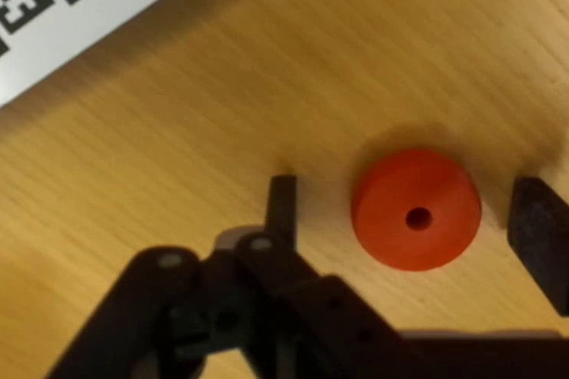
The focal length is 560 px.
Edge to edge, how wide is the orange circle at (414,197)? Around 0.036 m across.
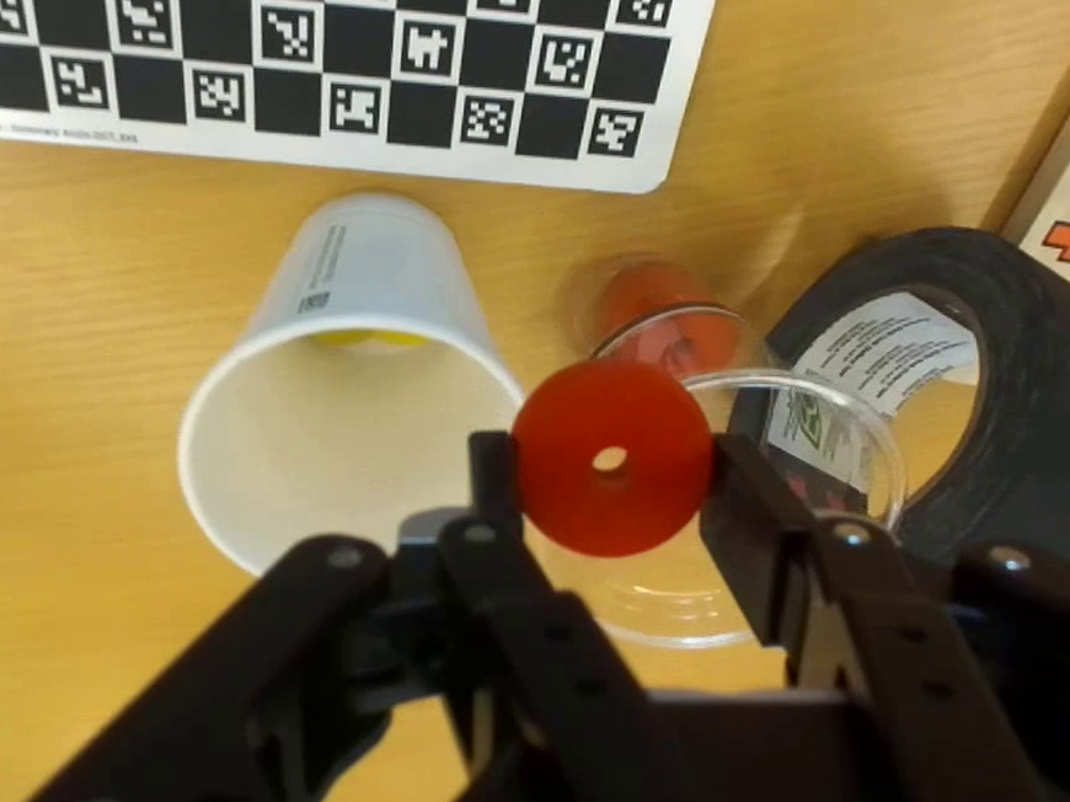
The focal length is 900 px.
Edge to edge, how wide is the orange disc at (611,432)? Around 0.034 m across.
